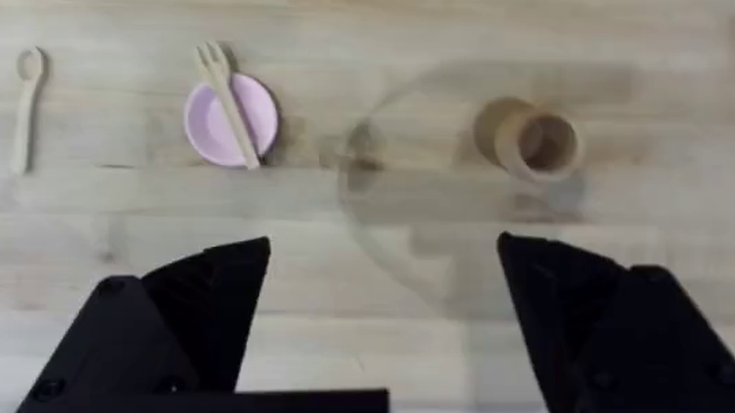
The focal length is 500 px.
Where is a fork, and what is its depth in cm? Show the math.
Location: (214, 66)
Edge pixels: (202, 43), (256, 150)
Size in the image = √((256 − 202)² + (150 − 43)²) = 120 px
True size ≈ 10.3 cm
Depth = focal length × true size / size in the image = 500 × 10.3 / 120 = 42.9 cm
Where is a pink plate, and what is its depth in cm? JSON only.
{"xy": [207, 127], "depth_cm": 43.4}
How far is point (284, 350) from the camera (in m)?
0.46
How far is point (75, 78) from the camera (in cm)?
43.7
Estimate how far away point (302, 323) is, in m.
0.46
